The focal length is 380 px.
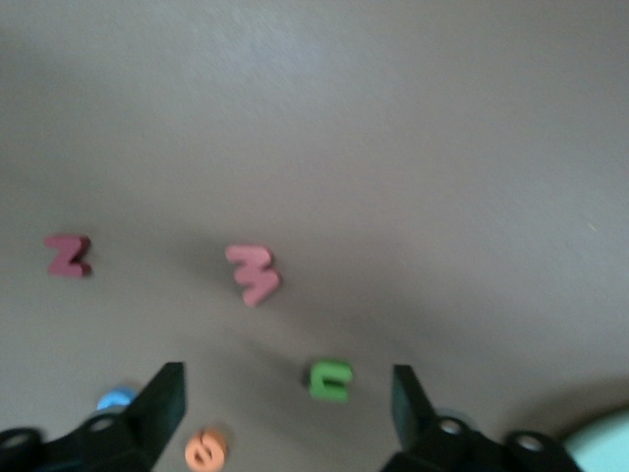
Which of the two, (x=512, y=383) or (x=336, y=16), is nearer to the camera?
(x=336, y=16)

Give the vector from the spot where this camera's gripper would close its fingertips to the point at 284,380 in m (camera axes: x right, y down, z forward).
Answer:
(-0.010, 0.031, 0.079)

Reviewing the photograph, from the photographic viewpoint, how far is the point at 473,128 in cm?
21.3

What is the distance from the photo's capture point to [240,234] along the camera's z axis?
0.739 ft

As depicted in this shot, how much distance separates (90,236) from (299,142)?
137 millimetres

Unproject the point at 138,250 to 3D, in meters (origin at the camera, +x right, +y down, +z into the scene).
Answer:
(-0.107, 0.008, 0.227)

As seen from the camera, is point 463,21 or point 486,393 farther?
point 486,393

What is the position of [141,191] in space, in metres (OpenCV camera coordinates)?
(-0.103, -0.027, 0.221)

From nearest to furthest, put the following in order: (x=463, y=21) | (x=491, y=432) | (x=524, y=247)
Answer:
(x=463, y=21) → (x=524, y=247) → (x=491, y=432)

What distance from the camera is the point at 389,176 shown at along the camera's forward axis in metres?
0.22

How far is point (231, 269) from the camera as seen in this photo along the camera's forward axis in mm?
229

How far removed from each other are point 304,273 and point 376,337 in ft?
0.20

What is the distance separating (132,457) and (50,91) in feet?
0.69

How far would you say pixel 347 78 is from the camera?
0.21m

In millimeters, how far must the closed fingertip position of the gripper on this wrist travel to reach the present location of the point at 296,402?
94

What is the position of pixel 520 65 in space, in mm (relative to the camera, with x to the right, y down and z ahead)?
(112, -95, 207)

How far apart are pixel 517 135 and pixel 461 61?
0.05 m

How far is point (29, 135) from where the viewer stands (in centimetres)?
21.5

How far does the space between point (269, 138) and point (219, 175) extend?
0.04m

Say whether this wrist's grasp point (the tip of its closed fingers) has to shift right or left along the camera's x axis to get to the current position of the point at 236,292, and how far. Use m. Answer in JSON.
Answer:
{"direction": "left", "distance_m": 0.038}

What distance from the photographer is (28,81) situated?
0.21 meters

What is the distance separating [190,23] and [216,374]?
207mm

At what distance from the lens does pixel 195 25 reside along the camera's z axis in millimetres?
205

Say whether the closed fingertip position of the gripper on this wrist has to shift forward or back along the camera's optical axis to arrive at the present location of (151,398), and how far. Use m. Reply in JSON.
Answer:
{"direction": "back", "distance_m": 0.041}

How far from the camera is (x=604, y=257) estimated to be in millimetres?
226

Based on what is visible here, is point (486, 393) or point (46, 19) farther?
point (486, 393)

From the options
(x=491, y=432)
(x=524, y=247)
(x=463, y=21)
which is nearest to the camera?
(x=463, y=21)
